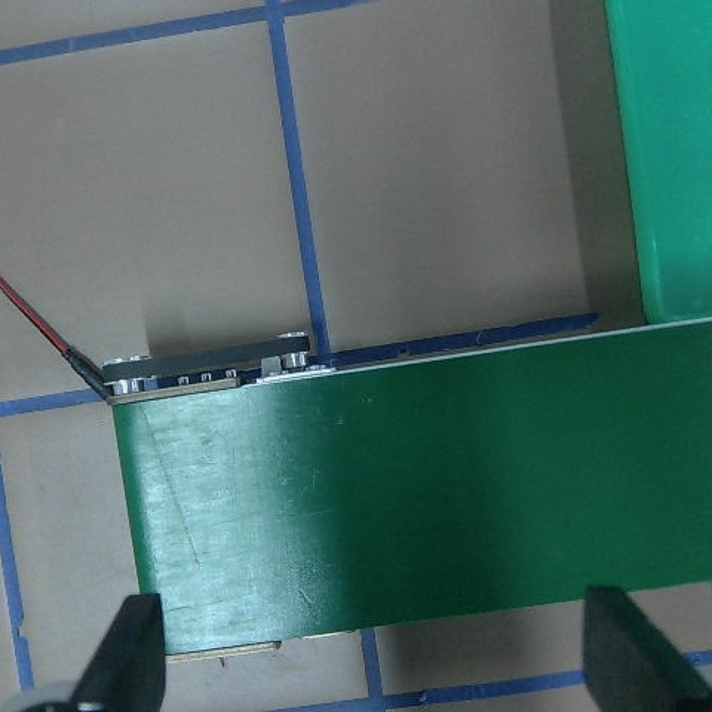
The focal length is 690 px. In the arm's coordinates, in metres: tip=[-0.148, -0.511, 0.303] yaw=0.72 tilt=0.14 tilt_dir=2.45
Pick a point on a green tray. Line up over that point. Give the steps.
Green tray: at (703, 141)
Where the gripper would land: (348, 466)
Gap right in the picture ≈ 0.242 m
Gap up in the picture ≈ 0.205 m
Picture right, in the arm's axes = (cos(yaw), sin(yaw)) = (cos(0.72), sin(0.72)) = (0.752, 0.659)
Picture up, in the arm's axes = (-sin(yaw), cos(yaw)) = (-0.659, 0.752)
Move = gap right × picture right + gap up × picture up = 0.242 × (0.752, 0.659) + 0.205 × (-0.659, 0.752) = (0.047, 0.314) m
Target = tip + move = (-0.148, -0.511) + (0.047, 0.314) = (-0.101, -0.197) m
Distance to move = √(0.047² + 0.314²) = 0.317 m
Lined up already (within 0.02 m)? 0.317 ≥ 0.02, so no
